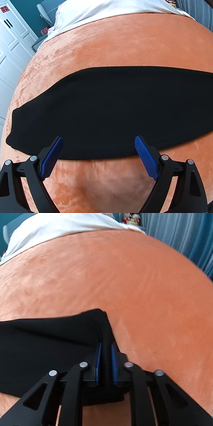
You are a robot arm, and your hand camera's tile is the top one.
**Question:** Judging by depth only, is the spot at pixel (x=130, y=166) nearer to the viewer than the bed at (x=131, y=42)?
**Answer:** yes

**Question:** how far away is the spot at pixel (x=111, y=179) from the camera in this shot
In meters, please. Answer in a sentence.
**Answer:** The camera is separated from the spot at pixel (x=111, y=179) by 0.150 meters.

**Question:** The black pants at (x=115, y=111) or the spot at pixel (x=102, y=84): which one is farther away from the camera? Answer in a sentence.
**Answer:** From the camera's viewpoint, the farther of the black pants at (x=115, y=111) and the spot at pixel (x=102, y=84) is the spot at pixel (x=102, y=84).

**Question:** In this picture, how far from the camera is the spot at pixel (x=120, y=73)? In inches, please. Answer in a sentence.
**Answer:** In camera coordinates, the spot at pixel (x=120, y=73) has a depth of 9.1 inches.

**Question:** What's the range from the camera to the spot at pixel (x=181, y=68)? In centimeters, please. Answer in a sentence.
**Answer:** Looking through the camera, the spot at pixel (x=181, y=68) is about 20.0 centimeters away.

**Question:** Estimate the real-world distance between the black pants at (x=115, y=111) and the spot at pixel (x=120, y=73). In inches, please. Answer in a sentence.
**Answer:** Measured in 3D, the distance from the black pants at (x=115, y=111) to the spot at pixel (x=120, y=73) is 3.8 inches.

